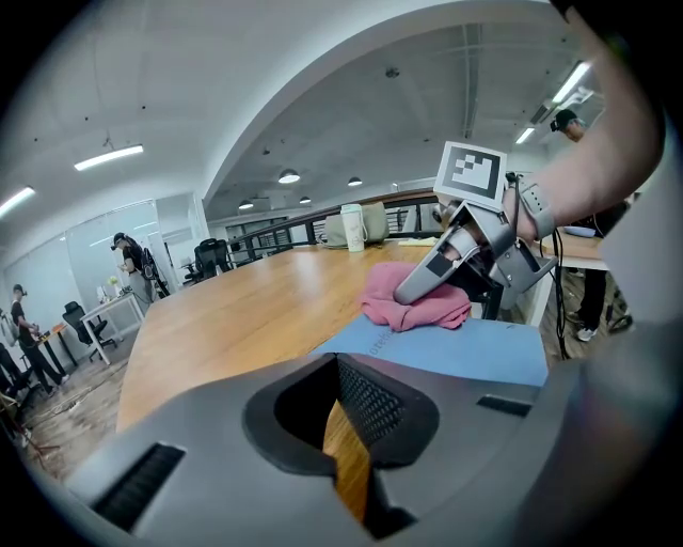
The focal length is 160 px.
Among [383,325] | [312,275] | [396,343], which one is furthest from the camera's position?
[312,275]

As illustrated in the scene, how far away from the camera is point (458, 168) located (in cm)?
11.9

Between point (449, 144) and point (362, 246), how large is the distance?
1.753ft

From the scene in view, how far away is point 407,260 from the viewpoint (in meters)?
0.436

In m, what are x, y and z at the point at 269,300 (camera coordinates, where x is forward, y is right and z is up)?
(0.340, -0.153, -0.059)

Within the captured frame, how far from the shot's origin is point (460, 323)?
148 millimetres

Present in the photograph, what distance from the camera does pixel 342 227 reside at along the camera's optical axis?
77.0 centimetres

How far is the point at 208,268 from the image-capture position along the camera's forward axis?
2071mm

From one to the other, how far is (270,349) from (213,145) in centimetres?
349.7

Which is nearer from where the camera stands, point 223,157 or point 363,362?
point 363,362

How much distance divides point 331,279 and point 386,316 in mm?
233

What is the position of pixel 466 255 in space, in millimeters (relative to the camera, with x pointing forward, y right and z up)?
(136, 129, 19)

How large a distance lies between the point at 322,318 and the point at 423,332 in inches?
5.66

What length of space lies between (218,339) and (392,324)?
10.64 inches

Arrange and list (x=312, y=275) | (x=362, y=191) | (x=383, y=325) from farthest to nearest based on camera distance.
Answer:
(x=362, y=191), (x=312, y=275), (x=383, y=325)

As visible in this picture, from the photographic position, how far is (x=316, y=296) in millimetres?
323

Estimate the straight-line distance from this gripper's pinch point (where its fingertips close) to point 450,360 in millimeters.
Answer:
93

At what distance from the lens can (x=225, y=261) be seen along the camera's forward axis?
2315mm

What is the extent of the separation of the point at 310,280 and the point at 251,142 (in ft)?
7.420

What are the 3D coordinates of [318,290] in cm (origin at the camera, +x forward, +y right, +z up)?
(35.0, -4.3, -3.4)

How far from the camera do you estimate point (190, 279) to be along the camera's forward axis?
3.750 metres

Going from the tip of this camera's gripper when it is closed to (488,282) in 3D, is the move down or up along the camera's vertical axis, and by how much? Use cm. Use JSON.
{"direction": "up", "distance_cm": 4.4}

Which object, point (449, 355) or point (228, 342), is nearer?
point (449, 355)

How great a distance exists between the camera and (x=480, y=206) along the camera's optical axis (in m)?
0.110

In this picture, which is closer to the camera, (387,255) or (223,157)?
(387,255)

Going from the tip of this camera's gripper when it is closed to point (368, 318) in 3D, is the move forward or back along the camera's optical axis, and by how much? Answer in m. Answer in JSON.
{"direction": "forward", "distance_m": 0.089}

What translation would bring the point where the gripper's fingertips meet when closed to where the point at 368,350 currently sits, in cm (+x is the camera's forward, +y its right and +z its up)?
(3.8, 2.2, -2.2)
